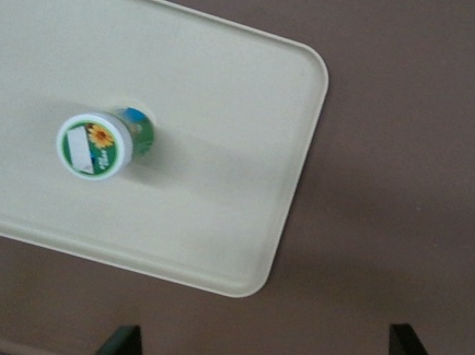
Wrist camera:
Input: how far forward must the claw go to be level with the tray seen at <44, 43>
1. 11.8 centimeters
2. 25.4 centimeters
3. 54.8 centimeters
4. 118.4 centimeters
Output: 2
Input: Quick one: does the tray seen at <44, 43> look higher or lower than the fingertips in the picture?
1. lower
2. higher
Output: 2
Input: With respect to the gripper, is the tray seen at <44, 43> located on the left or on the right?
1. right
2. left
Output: 2
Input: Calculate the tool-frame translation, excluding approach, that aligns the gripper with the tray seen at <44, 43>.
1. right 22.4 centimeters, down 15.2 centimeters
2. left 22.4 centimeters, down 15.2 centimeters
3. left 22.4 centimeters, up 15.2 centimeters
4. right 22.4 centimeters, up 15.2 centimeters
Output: 3
